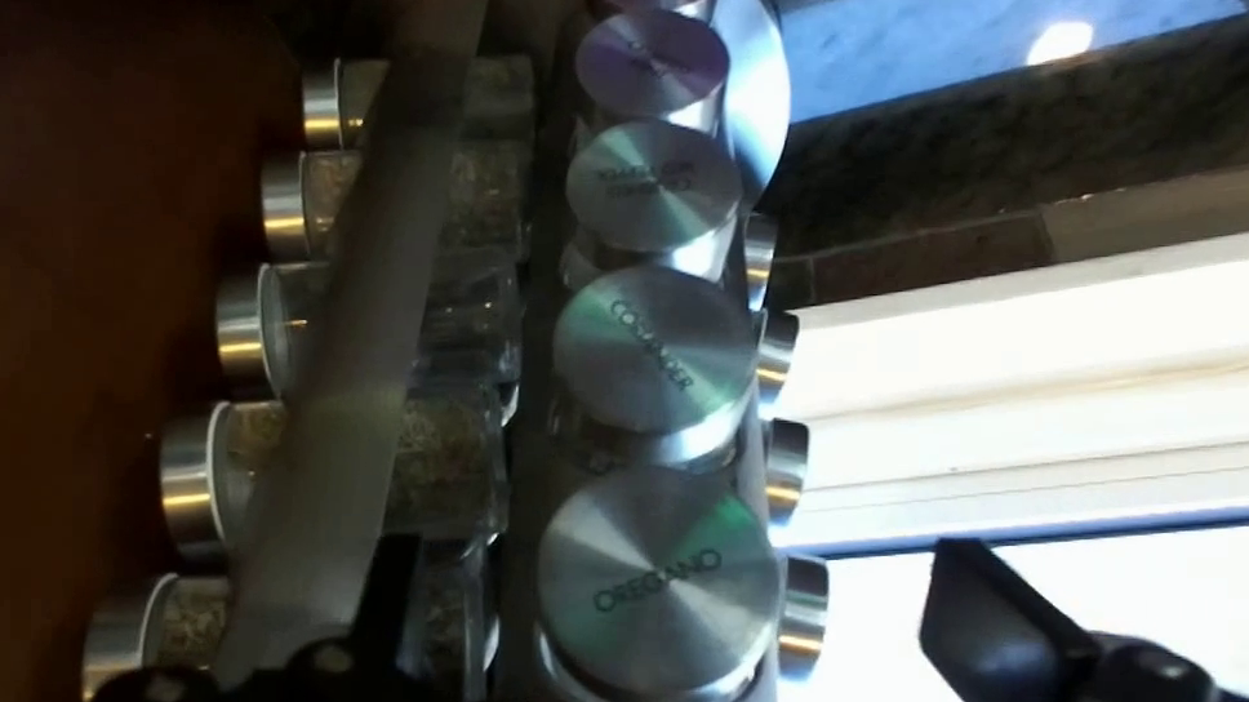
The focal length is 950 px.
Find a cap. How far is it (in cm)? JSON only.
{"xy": [659, 585], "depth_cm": 18.4}
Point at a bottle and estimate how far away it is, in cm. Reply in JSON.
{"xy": [499, 85], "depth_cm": 34.8}
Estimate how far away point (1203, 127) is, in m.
0.401
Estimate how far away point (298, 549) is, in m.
0.233
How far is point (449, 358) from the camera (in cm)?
27.6
